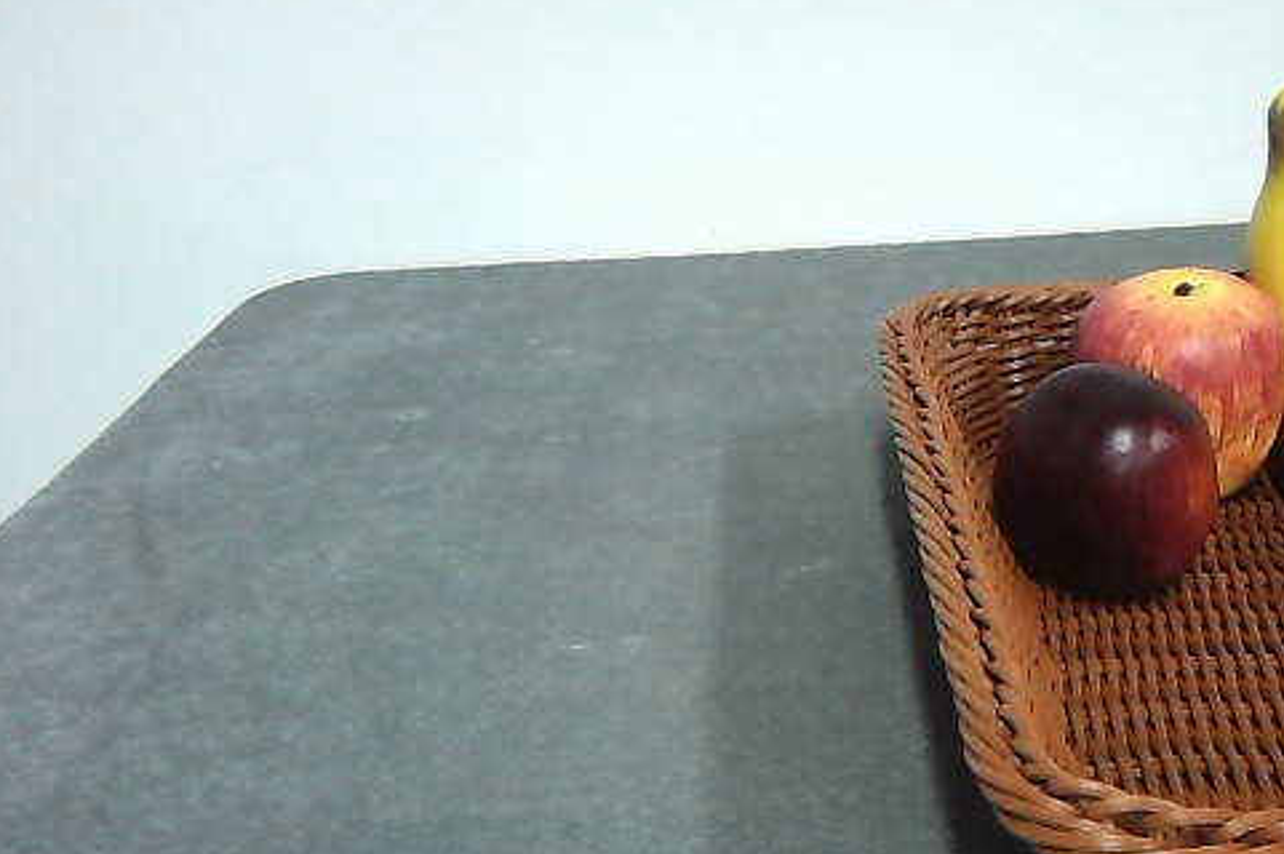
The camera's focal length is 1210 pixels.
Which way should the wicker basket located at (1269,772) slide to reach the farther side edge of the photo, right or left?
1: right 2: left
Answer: 2
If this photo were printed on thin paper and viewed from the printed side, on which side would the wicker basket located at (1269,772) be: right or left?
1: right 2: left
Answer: 1
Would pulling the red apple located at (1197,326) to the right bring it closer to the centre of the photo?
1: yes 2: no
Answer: 2
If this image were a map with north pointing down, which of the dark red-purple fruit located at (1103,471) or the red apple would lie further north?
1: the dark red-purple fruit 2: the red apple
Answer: 1
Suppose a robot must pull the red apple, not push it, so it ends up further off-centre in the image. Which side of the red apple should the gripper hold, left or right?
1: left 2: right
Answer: 2
